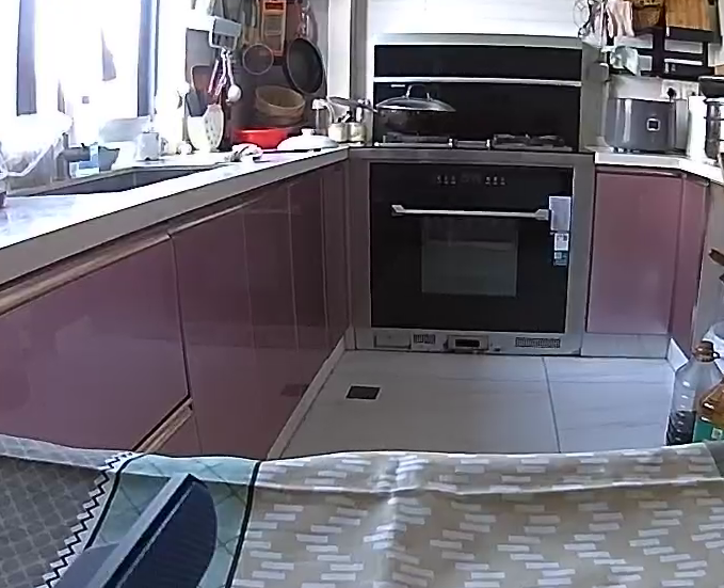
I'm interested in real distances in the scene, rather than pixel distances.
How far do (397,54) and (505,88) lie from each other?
0.499 m

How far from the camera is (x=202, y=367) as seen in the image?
1279 millimetres

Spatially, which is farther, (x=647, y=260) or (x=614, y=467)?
(x=647, y=260)

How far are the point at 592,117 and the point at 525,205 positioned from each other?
2.286ft

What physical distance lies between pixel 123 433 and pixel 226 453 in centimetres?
47.0

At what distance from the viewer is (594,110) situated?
268.8 centimetres

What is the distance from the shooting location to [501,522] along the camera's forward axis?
13.07 inches

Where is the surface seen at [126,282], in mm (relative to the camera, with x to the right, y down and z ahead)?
(-371, -18, 983)

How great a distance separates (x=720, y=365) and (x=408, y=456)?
1586mm

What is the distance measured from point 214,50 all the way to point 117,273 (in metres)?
1.677

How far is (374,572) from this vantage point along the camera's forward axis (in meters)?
0.298

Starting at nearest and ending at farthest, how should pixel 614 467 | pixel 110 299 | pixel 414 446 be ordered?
1. pixel 614 467
2. pixel 110 299
3. pixel 414 446

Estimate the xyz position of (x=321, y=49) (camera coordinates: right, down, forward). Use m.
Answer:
(-0.211, -1.106, 2.860)

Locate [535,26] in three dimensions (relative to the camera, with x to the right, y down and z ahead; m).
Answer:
(0.742, -1.200, 2.687)

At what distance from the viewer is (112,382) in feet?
3.088

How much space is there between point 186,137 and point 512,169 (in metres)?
1.203

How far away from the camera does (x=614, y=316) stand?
7.924 feet

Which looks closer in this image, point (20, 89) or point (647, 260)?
point (20, 89)

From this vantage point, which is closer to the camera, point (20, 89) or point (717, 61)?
point (20, 89)

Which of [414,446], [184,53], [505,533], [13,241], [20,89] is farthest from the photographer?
[184,53]

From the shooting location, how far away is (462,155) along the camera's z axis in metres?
2.352

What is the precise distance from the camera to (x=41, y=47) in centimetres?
165.1

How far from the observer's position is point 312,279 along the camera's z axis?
2104 mm
